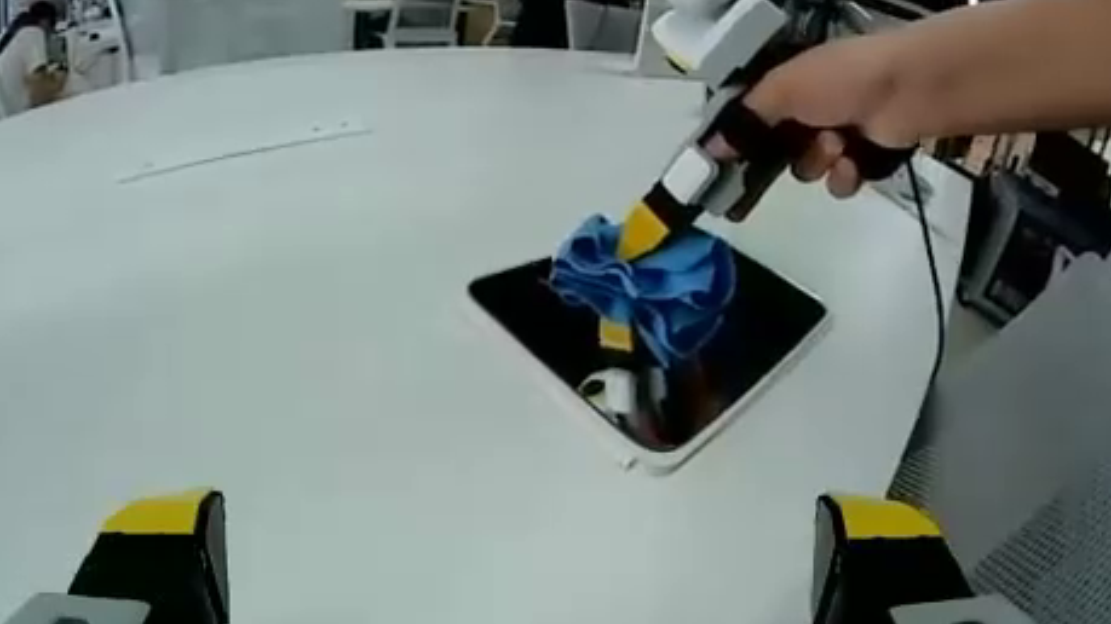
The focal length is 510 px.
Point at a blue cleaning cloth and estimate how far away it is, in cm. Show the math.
Pixel: (674, 291)
Opposite edges: (579, 229), (719, 320)
Span in the image = sqrt((719 - 579)^2 + (320 - 229)^2) = 167 px
Real span: about 10.6 cm
Depth = focal length * real span / span in the image = 510 * 10.6 / 167 = 32.4 cm
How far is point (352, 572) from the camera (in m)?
0.17
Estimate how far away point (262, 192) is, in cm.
43.2
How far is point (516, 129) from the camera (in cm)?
66.0
